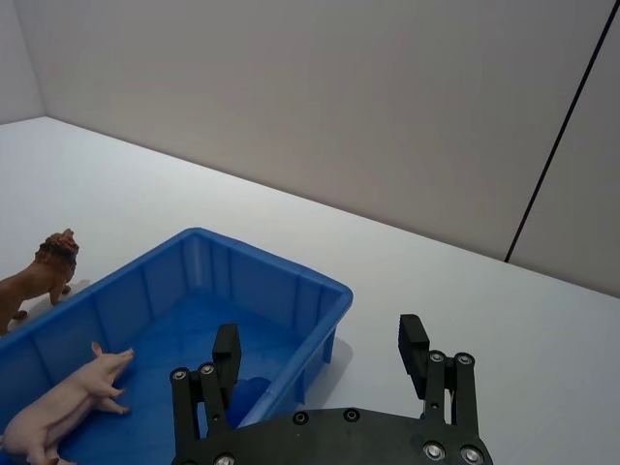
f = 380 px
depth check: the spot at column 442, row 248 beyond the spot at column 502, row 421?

yes

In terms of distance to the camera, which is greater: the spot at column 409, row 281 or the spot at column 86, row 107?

the spot at column 86, row 107

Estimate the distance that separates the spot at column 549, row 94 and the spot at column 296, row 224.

331mm

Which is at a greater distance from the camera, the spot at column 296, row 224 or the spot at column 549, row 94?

the spot at column 296, row 224

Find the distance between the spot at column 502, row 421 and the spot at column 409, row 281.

175mm

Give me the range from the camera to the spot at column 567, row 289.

455mm

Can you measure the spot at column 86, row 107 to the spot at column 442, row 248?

740mm

